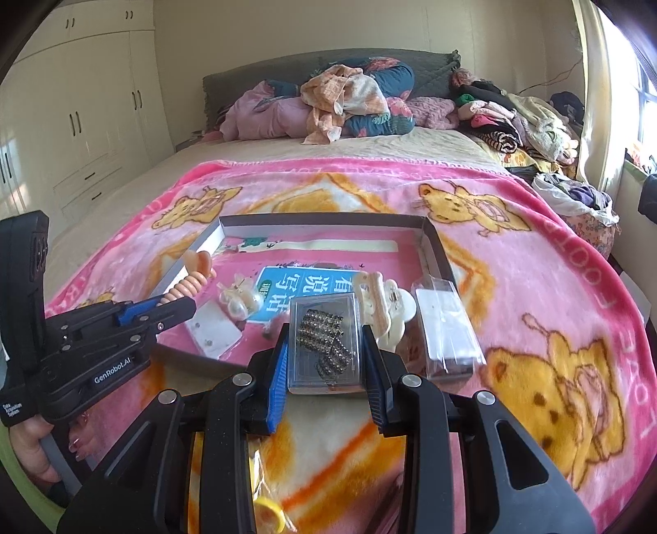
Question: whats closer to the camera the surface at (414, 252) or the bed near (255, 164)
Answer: The surface at (414, 252).

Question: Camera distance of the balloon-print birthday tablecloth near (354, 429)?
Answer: No balloon-print birthday tablecloth in view.

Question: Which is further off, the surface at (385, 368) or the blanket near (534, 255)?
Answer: The blanket near (534, 255).

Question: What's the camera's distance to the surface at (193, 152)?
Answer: 129.1 centimetres.

